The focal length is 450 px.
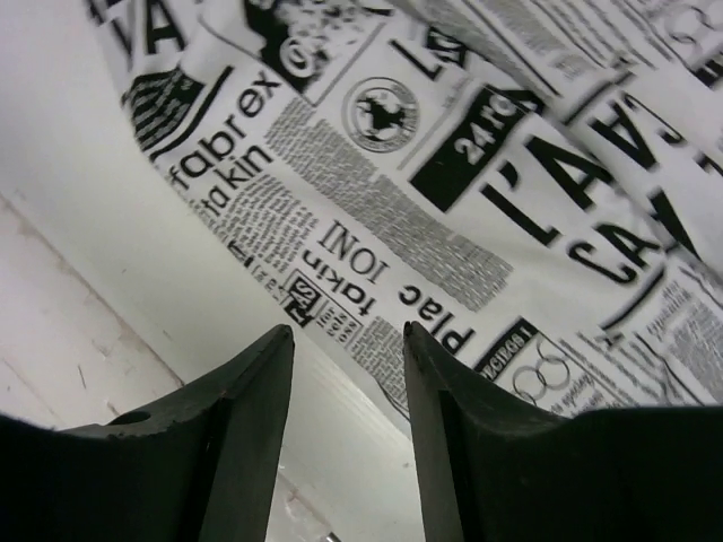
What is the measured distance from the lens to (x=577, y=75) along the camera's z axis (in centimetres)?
24.7

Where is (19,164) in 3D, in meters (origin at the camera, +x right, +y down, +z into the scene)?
(-0.258, -0.082, 0.330)

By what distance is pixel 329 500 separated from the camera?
12.05 inches

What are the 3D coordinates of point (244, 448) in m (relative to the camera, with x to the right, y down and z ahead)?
(-0.023, 0.033, 0.084)

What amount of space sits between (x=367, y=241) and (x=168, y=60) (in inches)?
7.31

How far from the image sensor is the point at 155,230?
12.41 inches

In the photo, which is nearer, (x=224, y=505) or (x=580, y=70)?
(x=224, y=505)

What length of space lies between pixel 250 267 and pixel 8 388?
0.724 feet

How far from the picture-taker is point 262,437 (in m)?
0.100

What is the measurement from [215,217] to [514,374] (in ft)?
0.728

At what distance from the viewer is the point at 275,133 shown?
295mm

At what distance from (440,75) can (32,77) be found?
0.969ft

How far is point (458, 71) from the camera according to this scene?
10.31 inches

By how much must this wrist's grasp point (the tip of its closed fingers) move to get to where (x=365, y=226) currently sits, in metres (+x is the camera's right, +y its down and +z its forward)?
(0.006, -0.050, 0.139)

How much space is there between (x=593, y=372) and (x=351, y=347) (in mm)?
150

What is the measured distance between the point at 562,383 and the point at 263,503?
22.7cm

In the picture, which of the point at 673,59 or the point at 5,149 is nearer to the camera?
the point at 673,59

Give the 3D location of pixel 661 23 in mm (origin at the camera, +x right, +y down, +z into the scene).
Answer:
(167, -141, 248)

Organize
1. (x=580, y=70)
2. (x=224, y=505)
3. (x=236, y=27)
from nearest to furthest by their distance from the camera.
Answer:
(x=224, y=505) < (x=580, y=70) < (x=236, y=27)

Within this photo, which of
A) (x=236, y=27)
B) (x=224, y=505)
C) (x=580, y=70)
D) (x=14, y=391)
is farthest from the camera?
(x=14, y=391)

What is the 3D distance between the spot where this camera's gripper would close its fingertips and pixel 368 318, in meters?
0.145

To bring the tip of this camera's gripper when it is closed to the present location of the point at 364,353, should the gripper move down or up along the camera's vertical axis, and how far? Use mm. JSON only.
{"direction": "down", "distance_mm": 33}

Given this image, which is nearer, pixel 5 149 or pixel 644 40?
pixel 644 40

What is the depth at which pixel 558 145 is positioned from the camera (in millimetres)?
252

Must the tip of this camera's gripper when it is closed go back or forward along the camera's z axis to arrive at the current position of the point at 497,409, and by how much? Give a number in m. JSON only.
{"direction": "back", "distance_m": 0.072}

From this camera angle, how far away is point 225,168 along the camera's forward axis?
0.301 m

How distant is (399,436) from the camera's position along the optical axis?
29.4 cm
